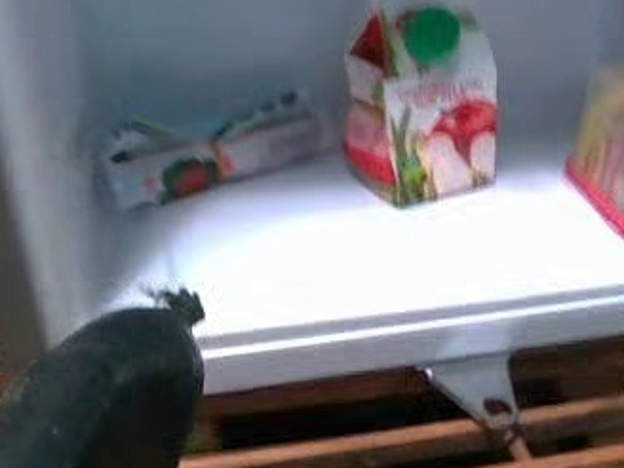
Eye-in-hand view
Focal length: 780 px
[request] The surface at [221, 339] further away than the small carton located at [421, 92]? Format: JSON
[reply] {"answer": false}
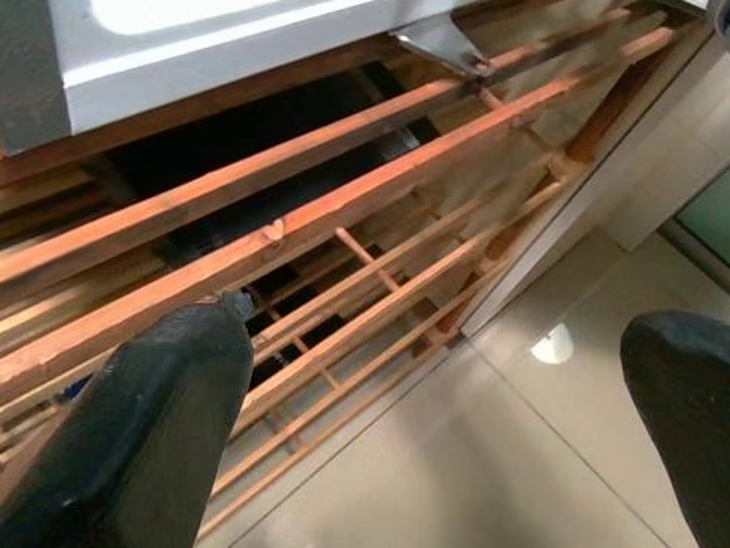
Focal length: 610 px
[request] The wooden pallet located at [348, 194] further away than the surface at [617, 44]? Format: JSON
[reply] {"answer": false}
